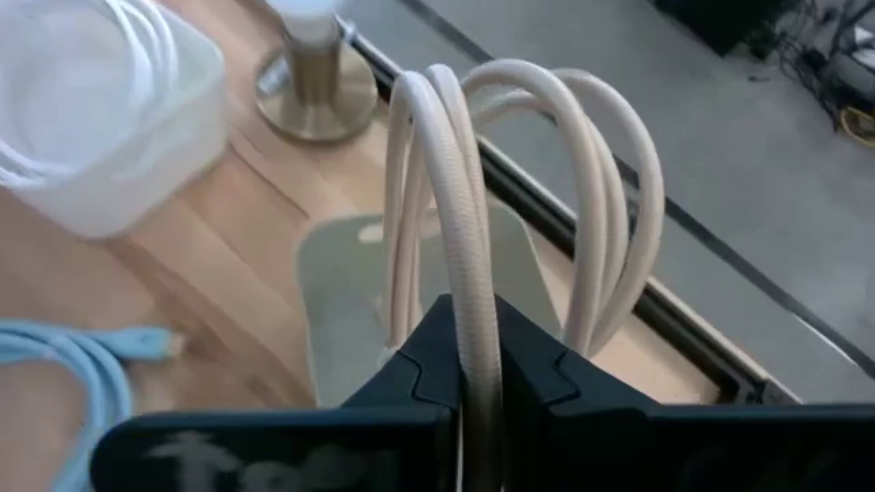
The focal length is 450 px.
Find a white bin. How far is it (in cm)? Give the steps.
Pixel: (101, 198)
Edges: (68, 228), (217, 46)
Span in pixels = √((217 - 68)² + (228 - 46)²) = 235 px
Real span ≈ 14.4 cm
Depth = focal length × real span / span in pixels = 450 × 14.4 / 235 = 27.6 cm
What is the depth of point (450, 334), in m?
0.084
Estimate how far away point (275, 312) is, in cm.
29.2
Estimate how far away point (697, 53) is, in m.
2.065
